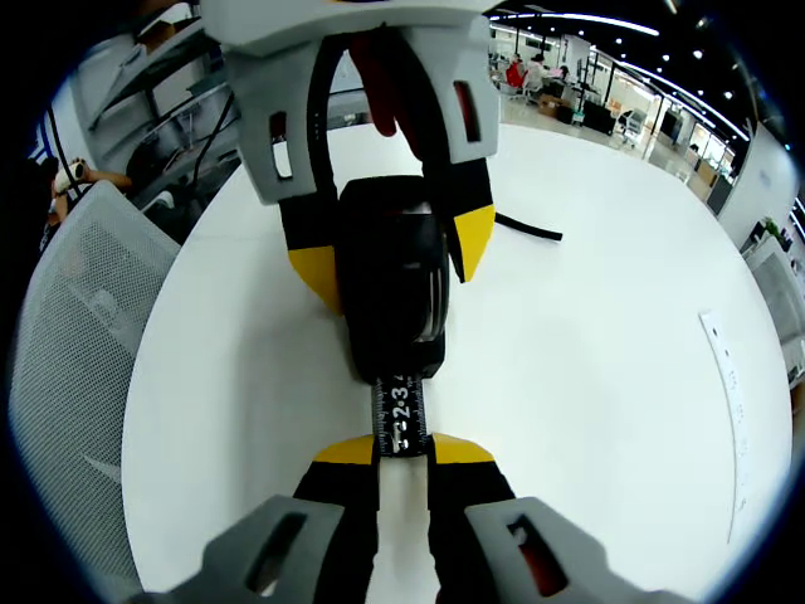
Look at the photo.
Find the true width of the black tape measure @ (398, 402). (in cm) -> approx. 2.4 cm
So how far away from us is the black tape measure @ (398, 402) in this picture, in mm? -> approx. 121 mm
